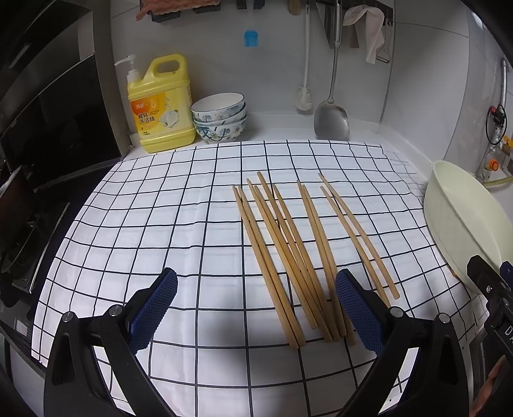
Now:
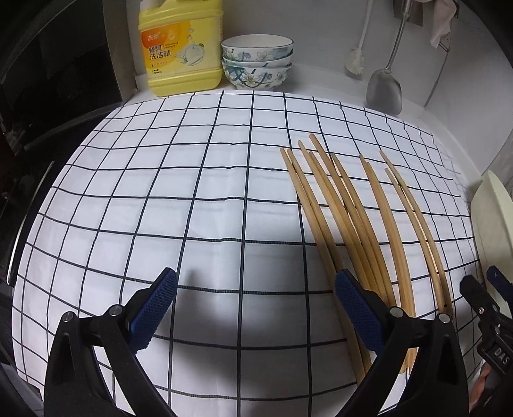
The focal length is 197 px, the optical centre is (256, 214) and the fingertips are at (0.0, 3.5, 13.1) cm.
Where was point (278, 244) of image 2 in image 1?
[225, 247]
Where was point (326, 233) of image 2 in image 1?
[258, 238]
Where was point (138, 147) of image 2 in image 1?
[137, 194]
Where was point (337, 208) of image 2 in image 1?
[269, 222]
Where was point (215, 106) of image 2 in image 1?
[190, 160]
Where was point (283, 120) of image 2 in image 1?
[239, 164]
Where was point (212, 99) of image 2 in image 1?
[187, 155]
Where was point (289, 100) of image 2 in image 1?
[244, 147]
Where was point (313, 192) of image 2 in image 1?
[253, 213]
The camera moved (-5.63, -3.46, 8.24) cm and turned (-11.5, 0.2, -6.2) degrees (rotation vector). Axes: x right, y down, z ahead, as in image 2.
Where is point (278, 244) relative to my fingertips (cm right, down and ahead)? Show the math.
Match in image 1: (225, 247)
Lens distortion: small
Without the rotation = (225, 247) rotated by (11.5, -0.2, 6.2) degrees = (223, 204)
Shift in x = 223 − 278 = -55 px
Pixels from centre = 223 − 256 = -33 px
Depth = (focal length × move right − pixels from centre × move ahead) / shift = (197 × (-5.63) − (-33) × 8.24) / (-55) = (-1109.11 − (-271.92)) / (-55) = -837.19 / (-55) = 15.2 cm
Right of the camera = (x − centre x) × depth / focal length = (278 − 256) × 15.2 / 197 = 1.7 cm
Down from the camera = (y − centre y) × depth / focal length = (244 − 214) × 15.2 / 197 = 2.3 cm
From the fingertips = (right, down, depth) − fingertips = (1.7, 2.3, 15.2) − (0.0, 3.5, 13.1) = (1.7, -1.2, 2.1) cm
Is that point where the fingertips would close? no
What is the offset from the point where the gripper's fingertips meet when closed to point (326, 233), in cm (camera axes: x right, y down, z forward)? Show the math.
Match in image 1: (258, 238)
Lens distortion: small
Without the rotation = (258, 238) rotated by (11.5, -0.2, 6.2) degrees = (257, 198)
Shift in x = 257 − 326 = -69 px
Pixels from centre = 257 − 256 = 1 px
Depth = (focal length × move right − pixels from centre × move ahead) / shift = (197 × (-5.63) − 1 × 8.24) / (-69) = (-1109.11 − 8.24) / (-69) = -1117.35 / (-69) = 16.2 cm
Right of the camera ≈ 6.0 cm
Down from the camera ≈ 1.6 cm
From the fingertips = (right, down, depth) − fingertips = (6.0, 1.6, 16.2) − (0.0, 3.5, 13.1) = (6.0, -1.9, 3.1) cm
Is that point where the fingertips would close? no
